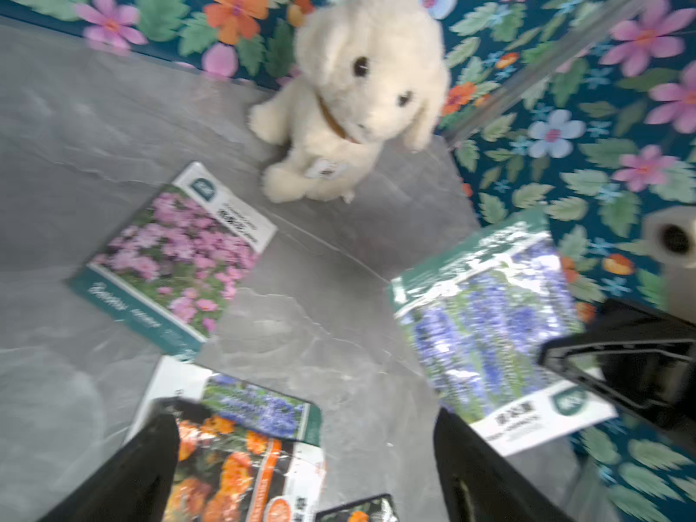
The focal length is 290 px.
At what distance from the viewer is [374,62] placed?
247 mm

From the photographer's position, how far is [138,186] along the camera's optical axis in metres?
0.264

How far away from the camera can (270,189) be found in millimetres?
350

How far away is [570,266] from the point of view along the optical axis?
2.179 feet

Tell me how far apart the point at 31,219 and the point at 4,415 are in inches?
5.35

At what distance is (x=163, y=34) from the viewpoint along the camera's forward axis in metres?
0.317

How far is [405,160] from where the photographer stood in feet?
2.036

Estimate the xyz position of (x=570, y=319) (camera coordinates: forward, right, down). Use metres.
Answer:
(0.217, 0.149, 0.037)

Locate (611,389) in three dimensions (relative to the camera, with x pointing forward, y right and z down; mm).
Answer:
(216, 173, 80)

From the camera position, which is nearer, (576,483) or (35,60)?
(35,60)

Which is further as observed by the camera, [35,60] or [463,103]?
[463,103]

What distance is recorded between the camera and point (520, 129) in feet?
2.280

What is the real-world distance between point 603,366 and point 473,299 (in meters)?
0.097

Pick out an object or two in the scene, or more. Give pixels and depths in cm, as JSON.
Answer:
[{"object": "blue-purple lavender seed packet", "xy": [492, 326], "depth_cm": 21.8}, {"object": "pink-purple packet", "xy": [179, 258], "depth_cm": 26.3}]

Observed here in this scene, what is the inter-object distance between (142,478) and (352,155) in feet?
1.071

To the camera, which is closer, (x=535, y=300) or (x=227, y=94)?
(x=535, y=300)

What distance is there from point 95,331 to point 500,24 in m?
0.696

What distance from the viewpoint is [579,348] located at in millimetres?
216
